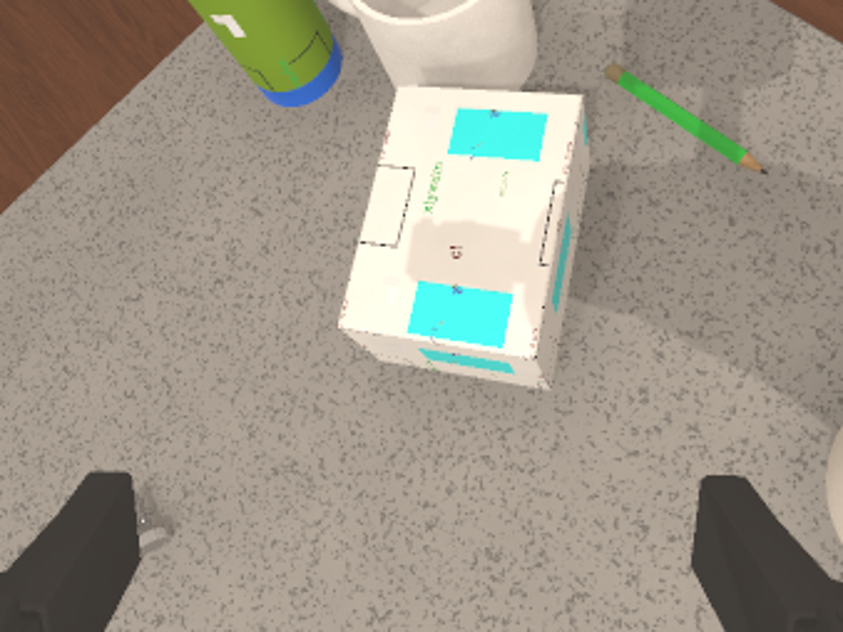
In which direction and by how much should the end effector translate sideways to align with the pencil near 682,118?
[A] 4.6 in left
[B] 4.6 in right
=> B
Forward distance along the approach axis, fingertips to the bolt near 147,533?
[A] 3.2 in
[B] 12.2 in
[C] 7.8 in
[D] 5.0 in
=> C
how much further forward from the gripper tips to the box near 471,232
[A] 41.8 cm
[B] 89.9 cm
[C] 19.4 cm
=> C
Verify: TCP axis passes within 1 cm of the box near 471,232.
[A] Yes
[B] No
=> B
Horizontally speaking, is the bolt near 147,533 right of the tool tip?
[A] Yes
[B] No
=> B
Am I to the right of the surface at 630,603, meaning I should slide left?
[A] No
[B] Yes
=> A
